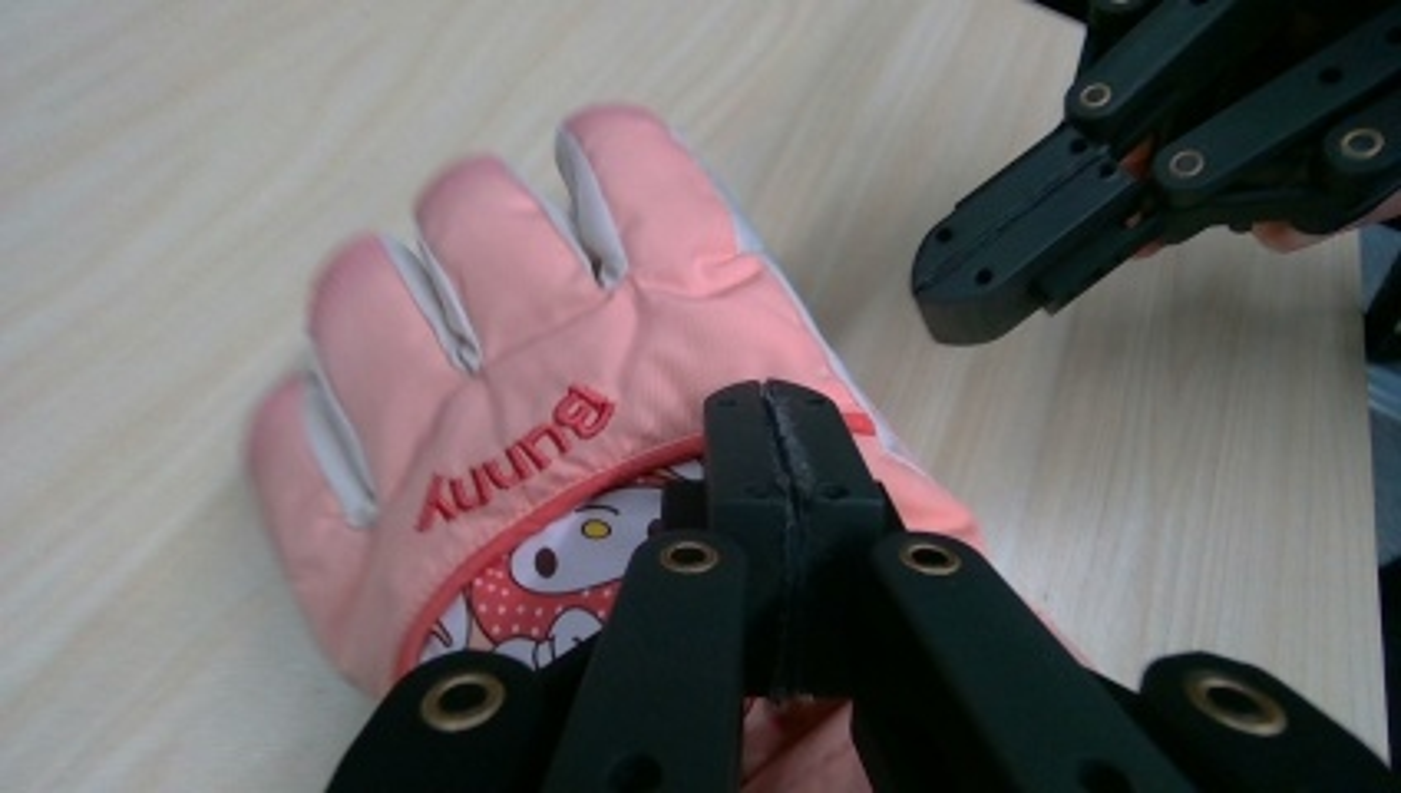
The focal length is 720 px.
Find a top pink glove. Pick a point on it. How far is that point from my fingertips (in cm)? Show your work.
Where the fingertips would meet: pixel (761, 444), depth ≈ 11.4 cm
Top pink glove: pixel (527, 348), depth ≈ 11.4 cm
Forward = object depth − fingertip depth = 11.4 − 11.4 = 0.0 cm
Right of the fingertips ≈ -3.7 cm
Down from the fingertips ≈ -1.5 cm
Straight-line distance = √(forward² + right² + down²) = √(0.0² + (-3.7)² + (-1.5)²) = 4.0 cm
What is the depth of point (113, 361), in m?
0.183
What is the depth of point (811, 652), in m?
0.081
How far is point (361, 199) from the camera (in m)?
0.222
